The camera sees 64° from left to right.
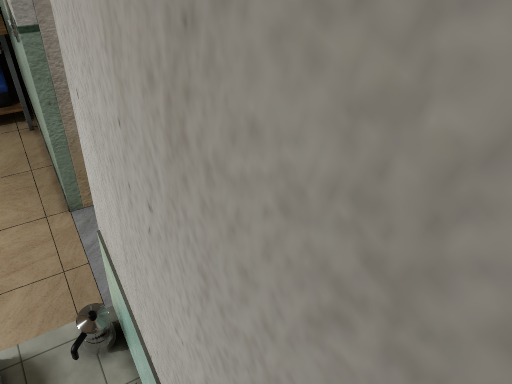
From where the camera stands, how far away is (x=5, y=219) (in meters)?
2.48

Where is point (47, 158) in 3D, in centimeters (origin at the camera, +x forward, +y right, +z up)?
(282.9, -145.3, 23.3)

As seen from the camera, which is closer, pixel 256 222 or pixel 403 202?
pixel 403 202

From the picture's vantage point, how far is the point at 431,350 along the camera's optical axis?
0.12 meters

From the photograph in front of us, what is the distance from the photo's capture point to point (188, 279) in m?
0.36

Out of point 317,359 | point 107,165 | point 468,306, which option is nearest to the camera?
point 468,306

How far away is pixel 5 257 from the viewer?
232.7 centimetres

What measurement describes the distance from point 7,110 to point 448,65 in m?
3.25

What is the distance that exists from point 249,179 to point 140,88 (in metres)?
0.17

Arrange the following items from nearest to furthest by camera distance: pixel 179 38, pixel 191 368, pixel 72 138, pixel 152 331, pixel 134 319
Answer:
pixel 179 38
pixel 191 368
pixel 152 331
pixel 134 319
pixel 72 138

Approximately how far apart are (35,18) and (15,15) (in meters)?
0.07

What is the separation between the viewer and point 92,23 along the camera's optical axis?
1.305ft

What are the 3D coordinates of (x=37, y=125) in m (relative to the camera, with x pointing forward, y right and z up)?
(3.007, -1.618, 0.492)

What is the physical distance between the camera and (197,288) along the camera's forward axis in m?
0.34

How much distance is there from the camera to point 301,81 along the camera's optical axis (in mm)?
138

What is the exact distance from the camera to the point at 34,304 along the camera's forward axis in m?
2.19

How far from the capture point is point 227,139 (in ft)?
0.67

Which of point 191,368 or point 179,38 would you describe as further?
point 191,368

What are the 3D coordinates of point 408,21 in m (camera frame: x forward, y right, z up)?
(0.096, 0.036, 0.040)

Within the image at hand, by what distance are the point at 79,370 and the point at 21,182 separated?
1.85 meters

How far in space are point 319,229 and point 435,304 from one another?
5.1 centimetres

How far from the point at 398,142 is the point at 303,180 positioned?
0.05m
